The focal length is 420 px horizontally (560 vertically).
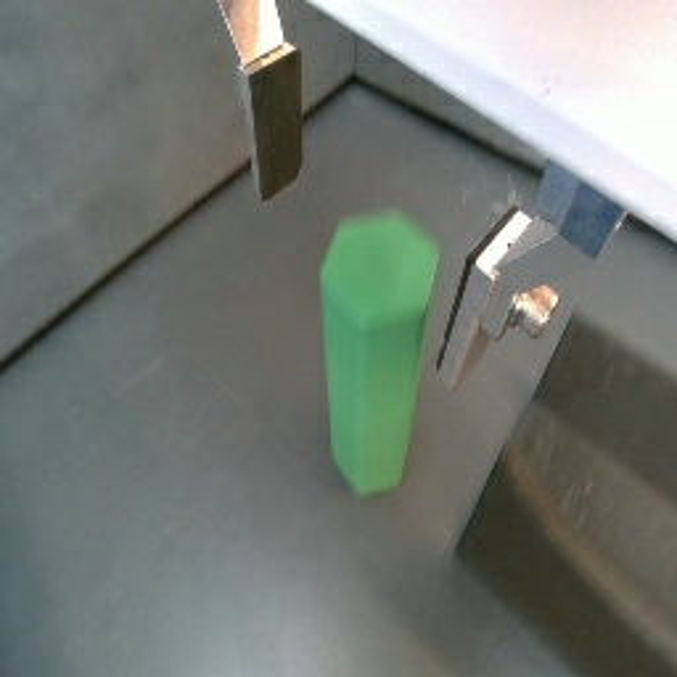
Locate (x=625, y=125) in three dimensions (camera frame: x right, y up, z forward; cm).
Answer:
(4.4, 2.4, 6.1)

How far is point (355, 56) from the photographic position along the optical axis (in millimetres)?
394

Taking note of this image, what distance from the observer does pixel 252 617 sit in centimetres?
18.2

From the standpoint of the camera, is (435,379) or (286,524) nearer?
(286,524)

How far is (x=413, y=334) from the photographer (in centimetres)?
13.5

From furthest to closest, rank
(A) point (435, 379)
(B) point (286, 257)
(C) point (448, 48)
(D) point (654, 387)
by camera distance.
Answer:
(B) point (286, 257) → (A) point (435, 379) → (D) point (654, 387) → (C) point (448, 48)

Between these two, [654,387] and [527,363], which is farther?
[527,363]

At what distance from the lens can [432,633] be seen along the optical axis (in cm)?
17.6

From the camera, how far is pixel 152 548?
0.652 feet

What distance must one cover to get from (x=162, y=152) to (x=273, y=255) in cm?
10.1

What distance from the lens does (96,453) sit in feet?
0.733

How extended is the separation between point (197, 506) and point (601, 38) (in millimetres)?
205

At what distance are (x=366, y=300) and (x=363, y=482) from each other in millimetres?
91

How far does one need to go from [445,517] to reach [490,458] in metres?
0.035

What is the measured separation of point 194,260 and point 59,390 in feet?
0.339

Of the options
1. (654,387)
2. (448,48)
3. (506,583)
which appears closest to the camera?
(448,48)

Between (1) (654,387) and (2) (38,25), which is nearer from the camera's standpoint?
(1) (654,387)

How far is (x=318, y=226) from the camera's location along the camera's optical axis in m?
0.303

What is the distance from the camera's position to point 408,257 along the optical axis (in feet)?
0.459

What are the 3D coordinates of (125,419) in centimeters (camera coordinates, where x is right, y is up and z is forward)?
(-11.6, -3.3, 23.3)

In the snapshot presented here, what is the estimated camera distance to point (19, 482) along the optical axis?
21.8cm

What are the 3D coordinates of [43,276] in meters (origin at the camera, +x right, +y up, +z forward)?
(-0.182, 0.031, 0.260)
